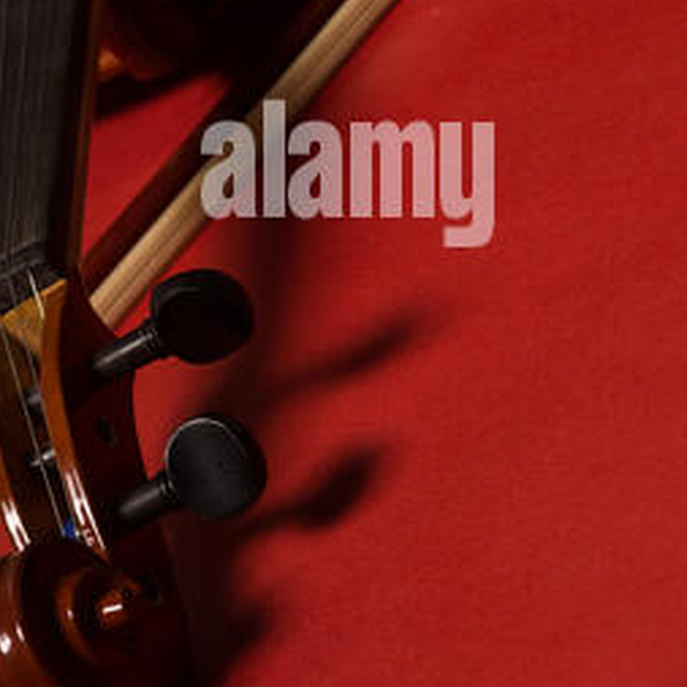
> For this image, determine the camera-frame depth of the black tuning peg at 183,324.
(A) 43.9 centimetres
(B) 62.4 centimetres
(B)
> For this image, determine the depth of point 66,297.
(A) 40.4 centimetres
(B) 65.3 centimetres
(B)
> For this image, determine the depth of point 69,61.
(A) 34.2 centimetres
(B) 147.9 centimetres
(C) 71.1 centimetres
(C)
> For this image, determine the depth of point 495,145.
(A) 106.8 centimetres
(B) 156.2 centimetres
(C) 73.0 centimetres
(C)
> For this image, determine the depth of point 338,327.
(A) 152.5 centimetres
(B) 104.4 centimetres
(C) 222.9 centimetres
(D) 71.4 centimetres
(D)
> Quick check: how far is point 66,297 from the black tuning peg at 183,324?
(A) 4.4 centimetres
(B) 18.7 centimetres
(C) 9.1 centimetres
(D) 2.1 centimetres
(A)
